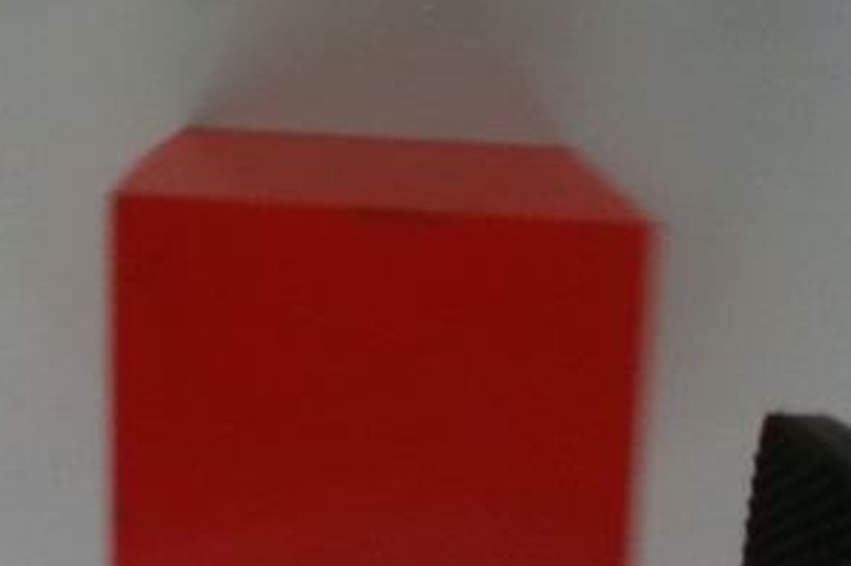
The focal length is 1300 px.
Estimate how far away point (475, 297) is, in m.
0.13
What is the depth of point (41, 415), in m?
0.17
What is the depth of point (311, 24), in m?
0.16
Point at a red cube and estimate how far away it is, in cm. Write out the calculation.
Position in the image: (372, 429)
Opposite edges: (115, 441), (635, 473)
Span in pixels = sqrt((635 - 115)^2 + (473 - 441)^2) = 521 px
Physical span ≈ 5.3 cm
Distance from the camera = focal length * physical span / span in pixels = 1300 * 5.3 / 521 = 13.2 cm
